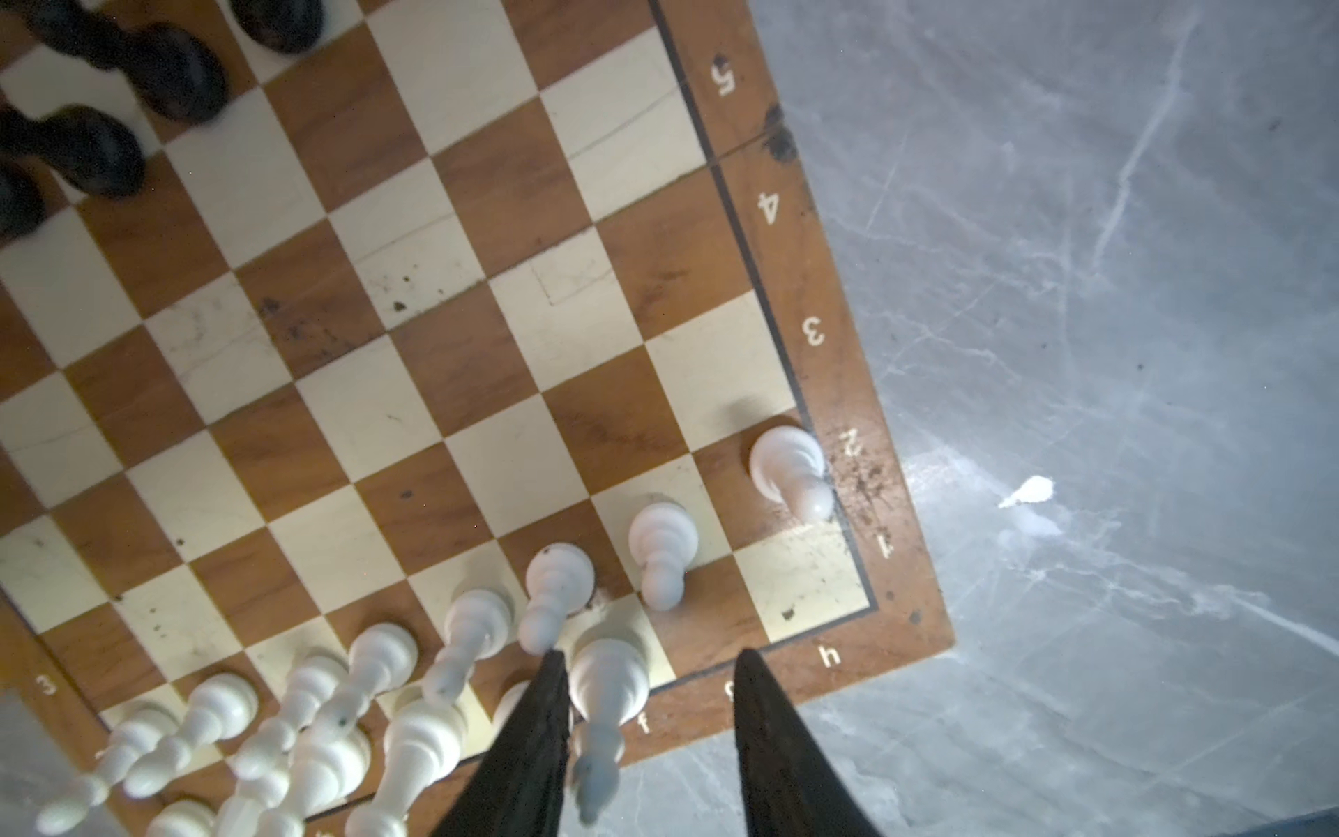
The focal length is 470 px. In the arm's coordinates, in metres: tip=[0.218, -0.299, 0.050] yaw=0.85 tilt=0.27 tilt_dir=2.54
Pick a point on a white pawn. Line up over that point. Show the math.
White pawn: at (560, 573)
Going straight down, the gripper lands at: (651, 611)
Offset right in the picture: about -0.020 m
Offset up in the picture: about 0.013 m
Picture right, in the arm's axes = (cos(yaw), sin(yaw)) = (cos(0.85), sin(0.85)) = (0.660, 0.751)
Picture up, in the arm's axes = (-sin(yaw), cos(yaw)) = (-0.751, 0.660)
Move = offset right * picture right + offset up * picture up = -0.020 * (0.660, 0.751) + 0.013 * (-0.751, 0.660) = (-0.023, -0.006) m
Goal = tip + move = (0.218, -0.299) + (-0.023, -0.006) = (0.195, -0.305) m
Distance to move = sqrt((-0.023)^2 + (-0.006)^2) = 0.024 m
Lined up before moving (within 0.02 m)? 0.024 >= 0.02, so no
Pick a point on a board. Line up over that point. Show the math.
Board: at (453, 309)
Going straight down, the gripper lands at: (651, 611)
Offset right in the picture: about -0.042 m
Offset up in the picture: about 0.068 m
Picture right, in the arm's axes = (cos(yaw), sin(yaw)) = (cos(0.85), sin(0.85)) = (0.660, 0.751)
Picture up, in the arm's axes = (-sin(yaw), cos(yaw)) = (-0.751, 0.660)
Move = offset right * picture right + offset up * picture up = -0.042 * (0.660, 0.751) + 0.068 * (-0.751, 0.660) = (-0.079, 0.013) m
Goal = tip + move = (0.218, -0.299) + (-0.079, 0.013) = (0.139, -0.286) m
Distance to move = sqrt((-0.079)^2 + 0.013^2) = 0.080 m
Lined up before moving (within 0.02 m)? 0.080 >= 0.02, so no
